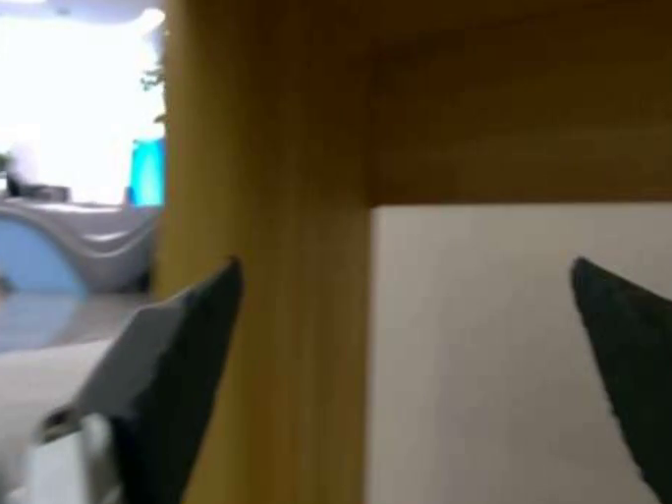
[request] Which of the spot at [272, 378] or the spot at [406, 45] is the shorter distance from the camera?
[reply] spot at [272, 378]
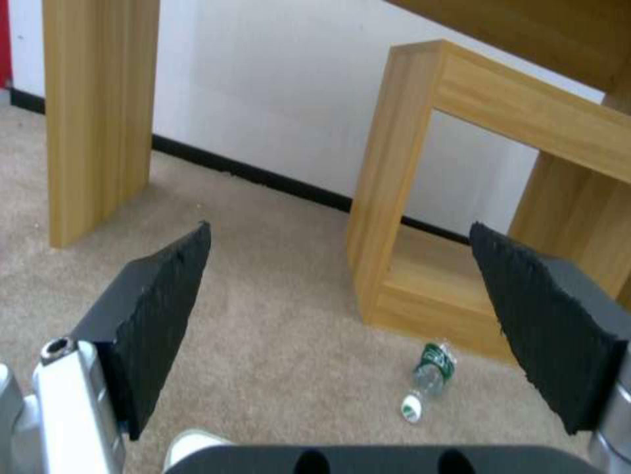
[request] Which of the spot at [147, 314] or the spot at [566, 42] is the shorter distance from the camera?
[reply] spot at [147, 314]
